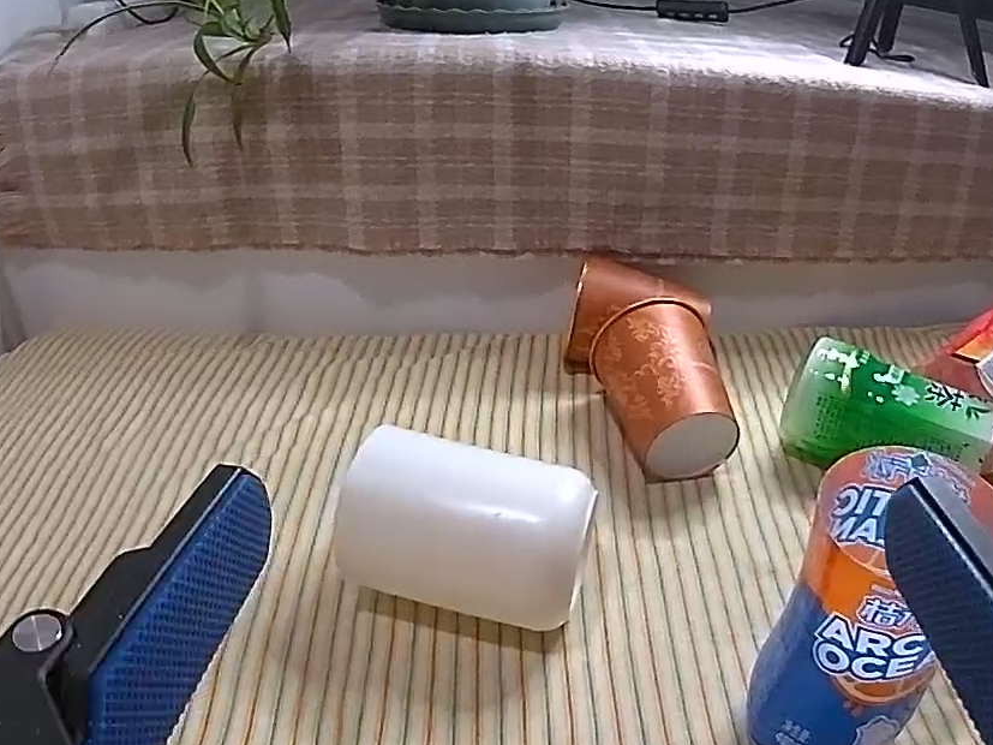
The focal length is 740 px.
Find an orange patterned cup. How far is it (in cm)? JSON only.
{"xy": [665, 374], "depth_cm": 38.2}
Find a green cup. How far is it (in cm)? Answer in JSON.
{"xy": [892, 407], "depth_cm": 36.6}
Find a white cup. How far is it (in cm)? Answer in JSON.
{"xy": [466, 541], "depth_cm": 26.2}
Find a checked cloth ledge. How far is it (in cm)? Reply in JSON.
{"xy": [568, 155], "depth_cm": 46.4}
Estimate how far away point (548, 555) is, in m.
0.259
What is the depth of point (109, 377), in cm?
42.0
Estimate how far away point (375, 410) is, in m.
0.427
